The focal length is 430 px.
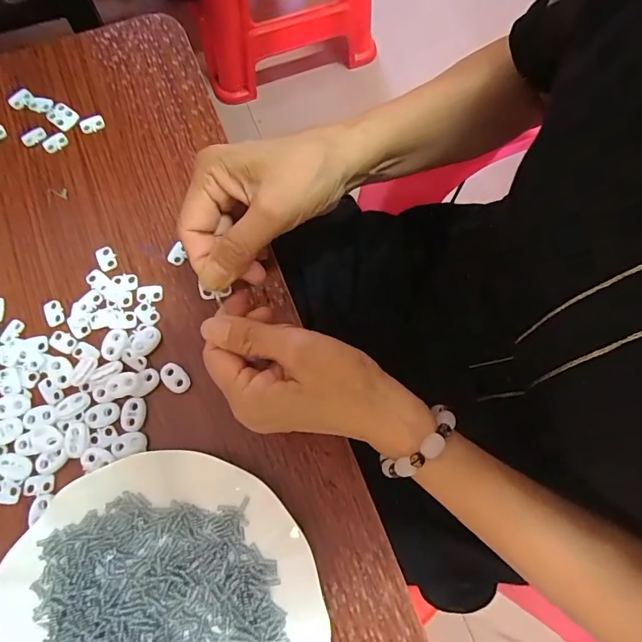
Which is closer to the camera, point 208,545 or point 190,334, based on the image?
point 208,545

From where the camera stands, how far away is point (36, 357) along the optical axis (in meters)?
0.303

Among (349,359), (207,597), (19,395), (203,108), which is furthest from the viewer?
(203,108)

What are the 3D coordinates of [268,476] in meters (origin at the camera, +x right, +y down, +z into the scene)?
(-0.035, 0.104, 0.289)

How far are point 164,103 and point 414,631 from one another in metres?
0.435

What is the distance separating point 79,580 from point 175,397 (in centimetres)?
11.9

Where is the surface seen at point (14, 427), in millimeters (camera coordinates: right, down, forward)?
(-204, 71, 289)

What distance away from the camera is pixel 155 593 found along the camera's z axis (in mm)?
261

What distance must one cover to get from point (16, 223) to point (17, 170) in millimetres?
47

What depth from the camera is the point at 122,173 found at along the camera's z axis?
0.349 metres

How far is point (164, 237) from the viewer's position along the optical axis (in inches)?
13.34

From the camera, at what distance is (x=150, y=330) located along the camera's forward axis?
1.023 ft

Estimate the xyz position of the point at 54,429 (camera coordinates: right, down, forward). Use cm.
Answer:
(-17.8, 7.2, 29.0)

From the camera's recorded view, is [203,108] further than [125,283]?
Yes

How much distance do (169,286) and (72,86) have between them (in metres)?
0.197

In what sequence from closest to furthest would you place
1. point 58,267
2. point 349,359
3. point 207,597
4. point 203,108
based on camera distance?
point 349,359
point 207,597
point 58,267
point 203,108

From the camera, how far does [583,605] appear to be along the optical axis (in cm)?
23.5

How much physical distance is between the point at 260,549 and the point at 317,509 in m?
0.042

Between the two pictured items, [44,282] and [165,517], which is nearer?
[165,517]

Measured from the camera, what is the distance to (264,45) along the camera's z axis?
90.5cm

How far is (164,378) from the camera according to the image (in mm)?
301

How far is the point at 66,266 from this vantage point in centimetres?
32.6

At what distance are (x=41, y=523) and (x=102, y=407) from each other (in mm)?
74
